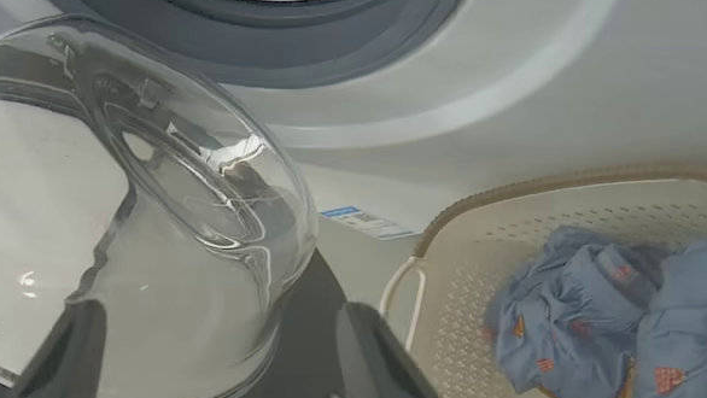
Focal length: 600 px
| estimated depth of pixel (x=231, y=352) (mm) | 317 |
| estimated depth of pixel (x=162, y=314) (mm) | 287 |
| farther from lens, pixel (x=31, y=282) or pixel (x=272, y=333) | pixel (x=272, y=333) |
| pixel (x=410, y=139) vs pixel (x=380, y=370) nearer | pixel (x=380, y=370) |
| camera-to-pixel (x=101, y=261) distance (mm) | 270 |
